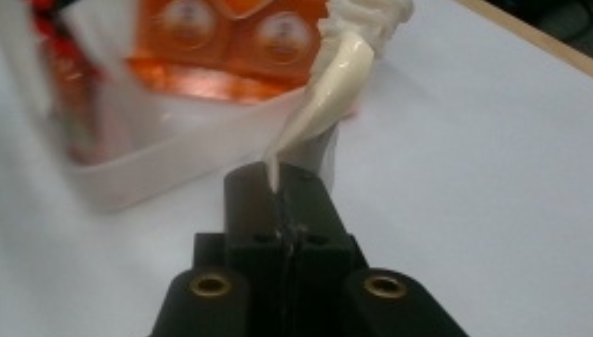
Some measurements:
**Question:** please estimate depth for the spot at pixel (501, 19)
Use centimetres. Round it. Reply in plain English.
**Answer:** It's 50 centimetres away.

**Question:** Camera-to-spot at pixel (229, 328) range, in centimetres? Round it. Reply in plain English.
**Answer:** Its depth is about 6 centimetres.

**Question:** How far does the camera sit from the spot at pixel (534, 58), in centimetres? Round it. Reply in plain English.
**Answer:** Depth: 44 centimetres.

